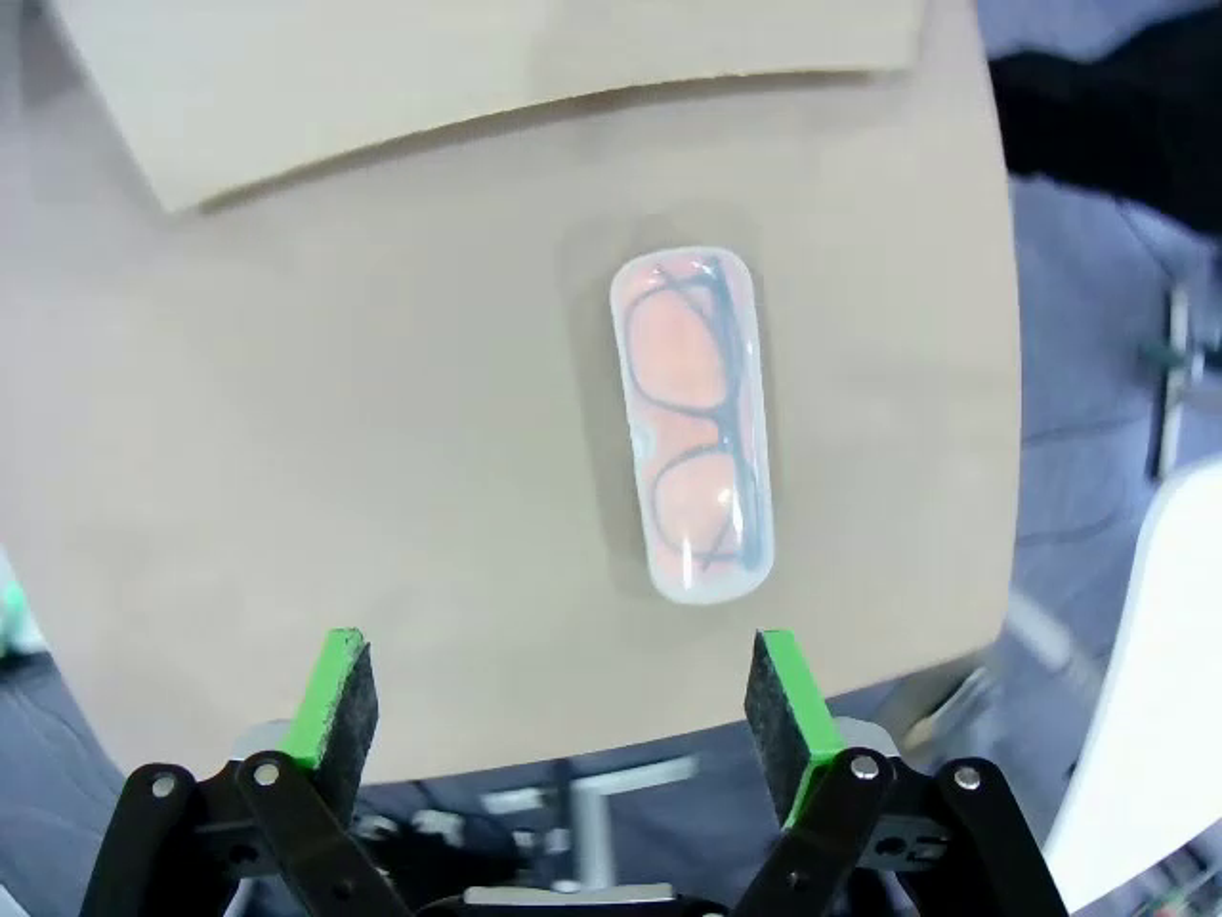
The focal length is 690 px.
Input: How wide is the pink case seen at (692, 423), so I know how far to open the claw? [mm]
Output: 65 mm
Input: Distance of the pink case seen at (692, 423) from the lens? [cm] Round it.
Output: 32 cm
